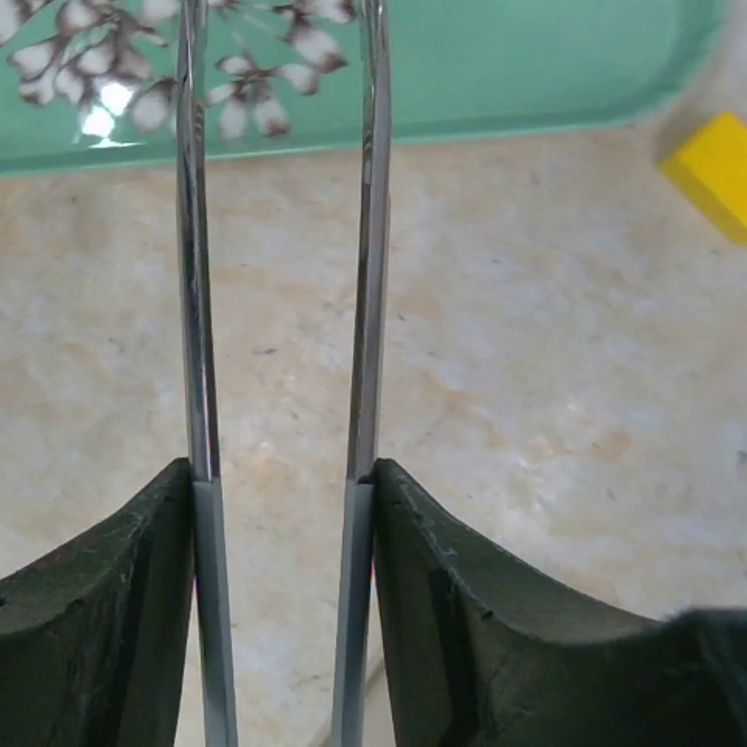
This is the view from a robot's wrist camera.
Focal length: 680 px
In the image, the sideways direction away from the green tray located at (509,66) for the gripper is left.
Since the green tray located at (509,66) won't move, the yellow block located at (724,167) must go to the left in the image to meet it.
